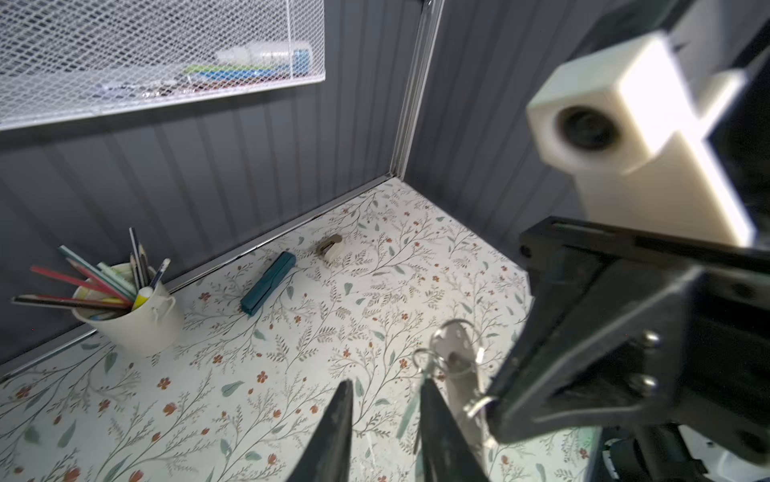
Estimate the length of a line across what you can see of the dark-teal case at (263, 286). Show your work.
True size ≈ 13.9 cm
Edges: (244, 311), (291, 253)
Size in the image = √((291 - 244)² + (311 - 253)²) = 75 px
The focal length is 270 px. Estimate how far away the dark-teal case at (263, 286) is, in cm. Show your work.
Distance from the camera = focal length · true size / size in the image = 270 · 13.9 / 75 = 50.0 cm
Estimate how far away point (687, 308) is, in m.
0.096
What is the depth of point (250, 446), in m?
0.389
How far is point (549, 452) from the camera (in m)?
0.448
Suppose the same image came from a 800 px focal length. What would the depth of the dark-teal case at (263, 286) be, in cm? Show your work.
Distance from the camera = focal length · true size / size in the image = 800 · 13.9 / 75 = 148.3 cm
